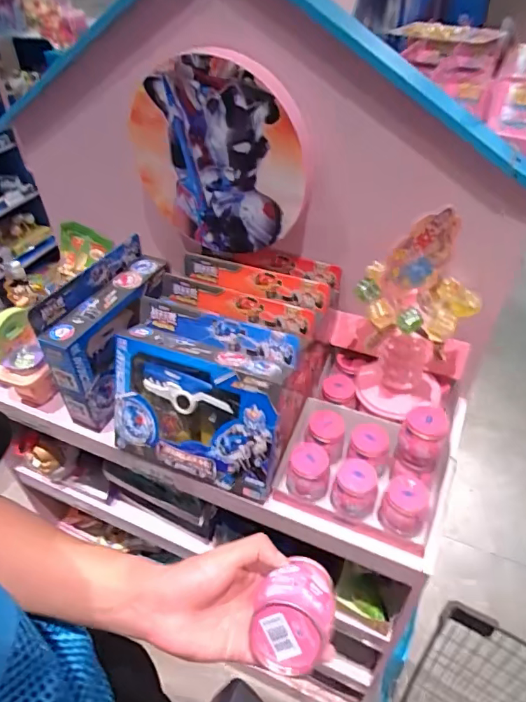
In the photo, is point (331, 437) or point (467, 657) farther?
point (467, 657)

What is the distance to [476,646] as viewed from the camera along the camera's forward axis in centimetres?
87.2

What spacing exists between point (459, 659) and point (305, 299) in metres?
0.761

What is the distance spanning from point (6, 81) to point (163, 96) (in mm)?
2059

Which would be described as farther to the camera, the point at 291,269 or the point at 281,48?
the point at 291,269

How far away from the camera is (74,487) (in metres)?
1.066

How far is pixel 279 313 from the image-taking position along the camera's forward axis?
738 mm

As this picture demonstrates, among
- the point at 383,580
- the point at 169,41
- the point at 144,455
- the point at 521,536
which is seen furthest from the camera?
the point at 521,536

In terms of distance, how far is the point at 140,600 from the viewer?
0.400 m

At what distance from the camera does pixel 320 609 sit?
1.220 ft

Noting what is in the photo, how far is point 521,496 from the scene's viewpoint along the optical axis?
174.0 cm

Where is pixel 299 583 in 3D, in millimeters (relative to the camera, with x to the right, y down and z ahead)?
(30, 188, 388)

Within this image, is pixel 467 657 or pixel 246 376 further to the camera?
pixel 467 657

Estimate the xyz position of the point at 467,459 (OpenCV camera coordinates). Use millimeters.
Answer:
(769, 409, 1807)

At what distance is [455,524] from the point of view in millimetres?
1701

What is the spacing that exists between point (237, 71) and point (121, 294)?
39.1 cm

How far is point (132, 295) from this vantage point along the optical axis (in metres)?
0.820

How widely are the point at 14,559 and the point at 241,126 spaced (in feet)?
1.898

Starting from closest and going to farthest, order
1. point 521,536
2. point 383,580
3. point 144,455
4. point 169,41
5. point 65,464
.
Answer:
1. point 169,41
2. point 144,455
3. point 383,580
4. point 65,464
5. point 521,536

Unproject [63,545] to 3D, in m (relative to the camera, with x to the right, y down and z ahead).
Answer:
(-0.180, 0.176, 0.433)

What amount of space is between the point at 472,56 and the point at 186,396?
814 mm

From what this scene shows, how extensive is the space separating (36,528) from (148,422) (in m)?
0.312

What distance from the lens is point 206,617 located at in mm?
407
